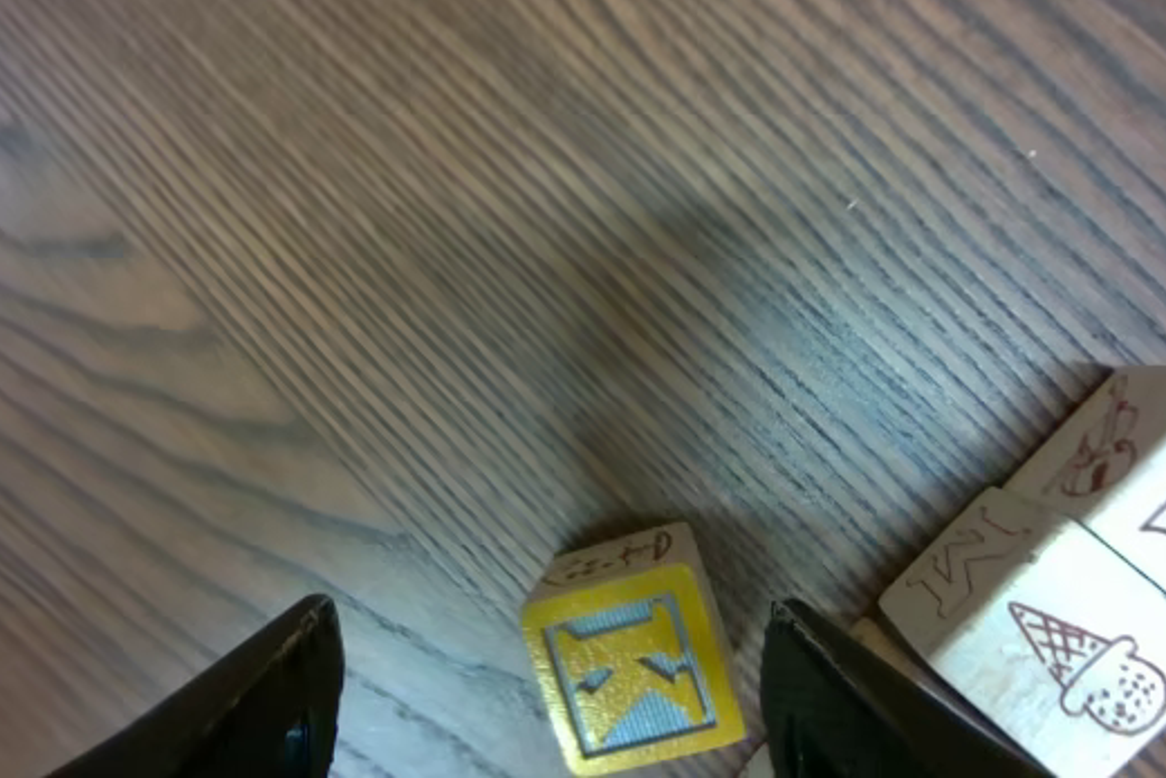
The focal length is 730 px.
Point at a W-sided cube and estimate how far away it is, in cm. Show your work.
Position in the image: (626, 642)
Edges: (538, 681), (721, 627)
Size in pixels = √((721 − 538)² + (681 − 627)²) = 191 px
Actual size ≈ 3.1 cm
Depth = focal length × actual size / size in pixels = 730 × 3.1 / 191 = 11.8 cm
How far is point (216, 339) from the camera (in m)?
0.161
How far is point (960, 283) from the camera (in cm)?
13.5
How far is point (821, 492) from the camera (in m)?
0.140
